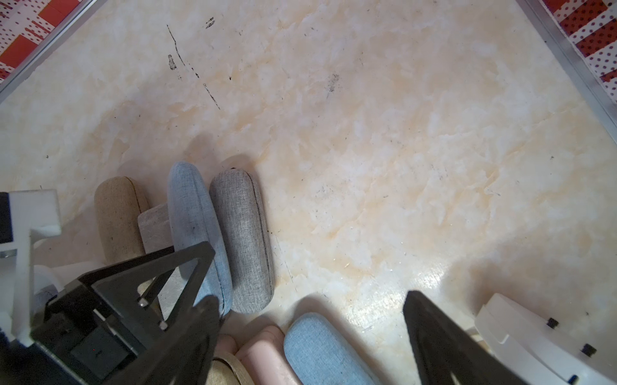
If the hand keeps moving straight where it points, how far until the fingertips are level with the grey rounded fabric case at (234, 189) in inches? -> About 6.6 inches
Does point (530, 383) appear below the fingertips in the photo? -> Yes
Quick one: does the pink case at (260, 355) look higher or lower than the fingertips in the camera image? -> Lower
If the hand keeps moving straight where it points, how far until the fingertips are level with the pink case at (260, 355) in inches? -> About 3.2 inches
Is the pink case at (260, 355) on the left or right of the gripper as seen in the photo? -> Left
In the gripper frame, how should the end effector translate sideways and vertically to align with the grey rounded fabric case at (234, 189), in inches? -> Left: 3.6 inches and down: 1.0 inches
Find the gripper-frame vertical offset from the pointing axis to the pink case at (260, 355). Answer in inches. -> Down: 7.2 inches
